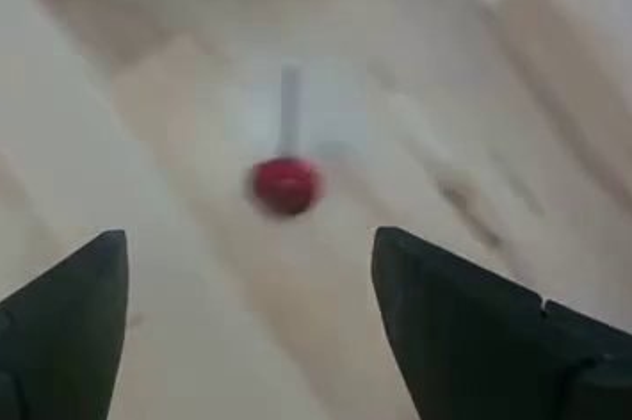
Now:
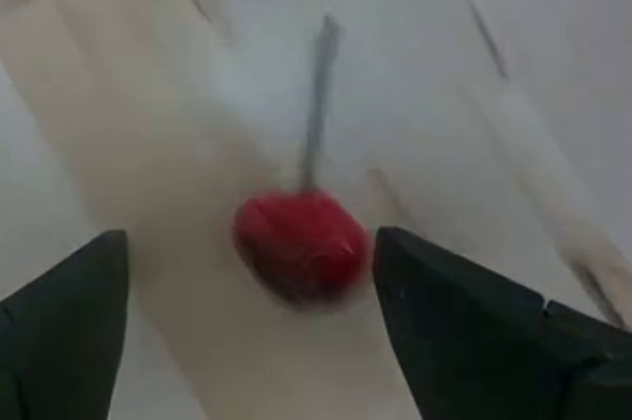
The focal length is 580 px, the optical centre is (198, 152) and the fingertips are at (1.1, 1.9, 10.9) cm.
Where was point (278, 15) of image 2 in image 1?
[262, 65]
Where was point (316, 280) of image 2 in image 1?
[296, 202]
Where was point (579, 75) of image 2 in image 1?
[434, 84]
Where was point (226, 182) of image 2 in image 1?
[241, 156]
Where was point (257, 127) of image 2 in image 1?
[255, 126]
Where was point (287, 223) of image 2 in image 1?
[278, 174]
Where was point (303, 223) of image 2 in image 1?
[286, 173]
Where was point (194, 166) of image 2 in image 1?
[222, 150]
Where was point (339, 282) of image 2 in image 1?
[308, 201]
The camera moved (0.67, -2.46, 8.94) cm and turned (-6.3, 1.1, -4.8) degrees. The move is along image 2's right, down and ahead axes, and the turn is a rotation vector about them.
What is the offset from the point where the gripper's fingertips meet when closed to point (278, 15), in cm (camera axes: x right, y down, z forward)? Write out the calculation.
Same point in image 1: (262, 65)
Lens distortion: small
Without the rotation = (262, 65) rotated by (6.3, -1.1, 4.8) degrees = (262, 4)
Shift in x = 262 − 278 = -16 px
Pixels from centre = 262 − 198 = 64 px
Depth = (focal length × move right − pixels from centre × move ahead) / shift = (580 × 0.67 − 64 × 8.94) / (-16) = (388.6 − 572.16) / (-16) = -183.56 / (-16) = 11.5 cm
Right of the camera = (x − centre x) × depth / focal length = (278 − 198) × 11.5 / 580 = 1.6 cm
Down from the camera = (y − centre y) × depth / focal length = (15 − 152) × 11.5 / 580 = -2.7 cm
Offset = (right, down, depth) − fingertips = (1.6, -2.7, 11.5) − (1.1, 1.9, 10.9) = (0.5, -4.6, 0.6) cm
Between the fingers? no
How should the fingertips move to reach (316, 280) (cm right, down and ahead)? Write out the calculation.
Same point in image 1: (296, 202)
Lens distortion: small
Without the rotation = (296, 202) rotated by (6.3, -1.1, 4.8) degrees = (282, 146)
Shift in y = 146 − 280 = -134 px
Pixels from centre = 146 − 152 = -6 px
Depth = (focal length × move down − pixels from centre × move ahead) / shift = (580 × (-2.46) − (-6) × 8.94) / (-134) = (-1426.8 − (-53.64)) / (-134) = -1373.16 / (-134) = 10.2 cm
Right of the camera = (x − centre x) × depth / focal length = (316 − 198) × 10.2 / 580 = 2.1 cm
Down from the camera = (y − centre y) × depth / focal length = (280 − 152) × 10.2 / 580 = 2.3 cm
Offset = (right, down, depth) − fingertips = (2.1, 2.3, 10.2) − (1.1, 1.9, 10.9) = (1.0, 0.4, -0.7) cm
Between the fingers? yes
